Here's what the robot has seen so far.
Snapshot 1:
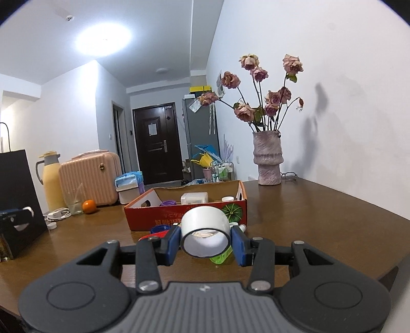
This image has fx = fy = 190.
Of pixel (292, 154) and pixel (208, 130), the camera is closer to pixel (292, 154).
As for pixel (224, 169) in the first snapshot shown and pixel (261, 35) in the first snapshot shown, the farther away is pixel (224, 169) in the first snapshot shown.
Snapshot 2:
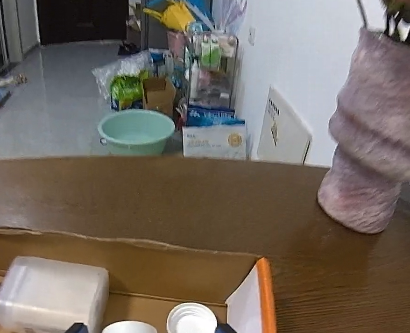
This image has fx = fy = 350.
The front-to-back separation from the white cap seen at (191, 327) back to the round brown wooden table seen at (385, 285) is 0.1 meters.
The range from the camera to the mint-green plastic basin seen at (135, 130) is 1.9 meters.
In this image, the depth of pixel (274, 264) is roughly 0.4 meters.
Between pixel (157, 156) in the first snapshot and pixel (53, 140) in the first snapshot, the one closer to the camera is pixel (53, 140) in the first snapshot.
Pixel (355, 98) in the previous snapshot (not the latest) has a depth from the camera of 0.4 meters.
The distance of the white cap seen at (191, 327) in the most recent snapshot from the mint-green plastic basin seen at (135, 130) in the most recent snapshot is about 1.8 meters.
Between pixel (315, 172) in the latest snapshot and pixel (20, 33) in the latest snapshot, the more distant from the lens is pixel (20, 33) in the latest snapshot.
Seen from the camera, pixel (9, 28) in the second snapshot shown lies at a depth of 3.3 meters.
